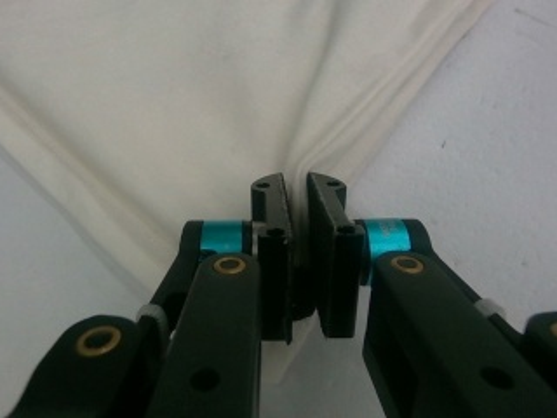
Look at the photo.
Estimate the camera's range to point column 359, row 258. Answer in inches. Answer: 3.1 inches
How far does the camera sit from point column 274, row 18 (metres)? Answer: 0.153 metres
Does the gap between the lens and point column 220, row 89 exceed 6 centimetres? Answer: Yep
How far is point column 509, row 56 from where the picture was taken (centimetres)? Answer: 13.9 centimetres
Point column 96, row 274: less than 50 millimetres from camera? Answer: Nope
